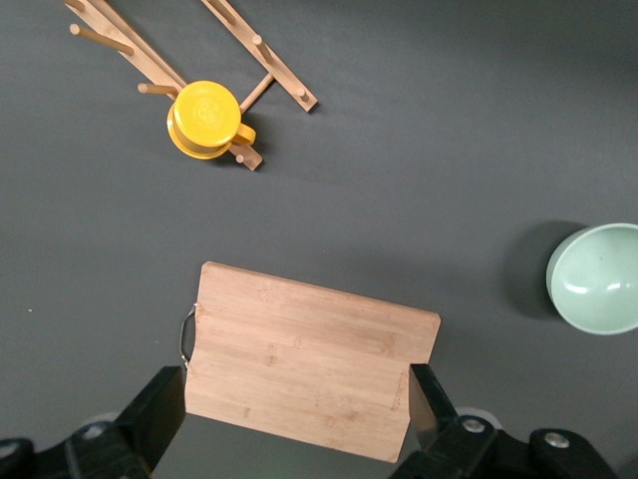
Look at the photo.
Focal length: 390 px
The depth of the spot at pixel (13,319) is 59 centimeters.
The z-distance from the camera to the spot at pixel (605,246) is 48 centimeters.
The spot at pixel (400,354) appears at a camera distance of 53 centimeters.
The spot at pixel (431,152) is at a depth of 49 centimeters.
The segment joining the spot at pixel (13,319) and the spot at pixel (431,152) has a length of 66 centimeters.
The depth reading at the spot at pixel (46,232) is 55 centimeters.
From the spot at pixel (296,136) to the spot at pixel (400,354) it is 32 centimeters.
